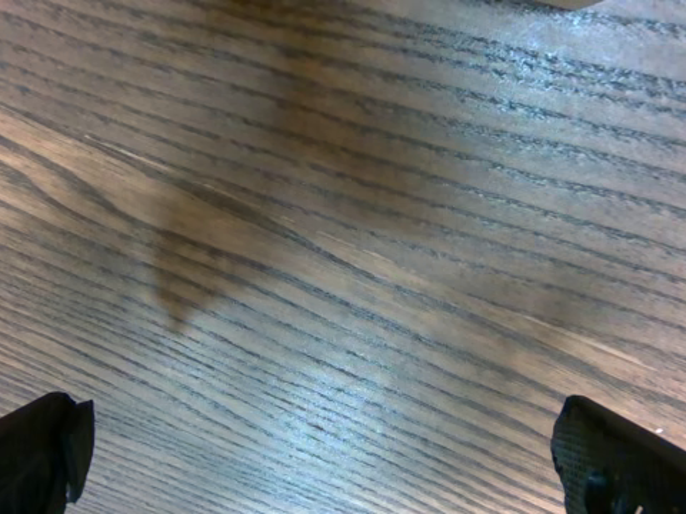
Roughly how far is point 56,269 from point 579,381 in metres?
0.134

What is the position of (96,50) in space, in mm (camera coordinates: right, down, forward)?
(-53, -45, 96)

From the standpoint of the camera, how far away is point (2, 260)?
0.371ft

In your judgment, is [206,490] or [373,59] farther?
[206,490]

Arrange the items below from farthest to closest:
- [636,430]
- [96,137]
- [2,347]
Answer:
1. [2,347]
2. [96,137]
3. [636,430]

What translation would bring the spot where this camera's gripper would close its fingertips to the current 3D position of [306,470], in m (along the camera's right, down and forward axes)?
(-0.002, 0.027, 0.036)

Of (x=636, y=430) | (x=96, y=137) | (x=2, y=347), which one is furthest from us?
(x=2, y=347)

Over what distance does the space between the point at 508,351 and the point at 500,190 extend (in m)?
0.040

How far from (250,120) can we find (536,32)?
60 mm

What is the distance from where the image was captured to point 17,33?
0.095 meters

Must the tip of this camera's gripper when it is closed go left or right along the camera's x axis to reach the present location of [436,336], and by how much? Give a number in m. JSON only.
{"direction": "right", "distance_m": 0.031}

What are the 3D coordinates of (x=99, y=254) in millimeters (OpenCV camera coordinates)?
(-61, -1, 112)

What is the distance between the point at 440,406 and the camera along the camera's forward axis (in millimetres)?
122

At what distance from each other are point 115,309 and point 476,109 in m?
0.099

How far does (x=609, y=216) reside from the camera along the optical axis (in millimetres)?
104

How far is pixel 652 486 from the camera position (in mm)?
71

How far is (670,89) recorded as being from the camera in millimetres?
95

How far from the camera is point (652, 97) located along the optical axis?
96mm

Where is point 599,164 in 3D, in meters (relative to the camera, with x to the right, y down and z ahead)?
(0.053, -0.019, 0.100)

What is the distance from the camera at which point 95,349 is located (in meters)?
0.121

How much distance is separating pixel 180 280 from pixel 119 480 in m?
0.073

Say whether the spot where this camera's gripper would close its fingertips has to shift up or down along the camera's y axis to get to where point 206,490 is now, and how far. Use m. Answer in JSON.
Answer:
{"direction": "down", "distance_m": 0.036}

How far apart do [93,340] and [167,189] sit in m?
0.049

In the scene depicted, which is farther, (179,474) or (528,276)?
(179,474)

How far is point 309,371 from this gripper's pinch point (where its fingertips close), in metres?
0.026

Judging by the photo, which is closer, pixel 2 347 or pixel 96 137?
pixel 96 137

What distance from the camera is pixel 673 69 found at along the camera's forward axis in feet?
0.308
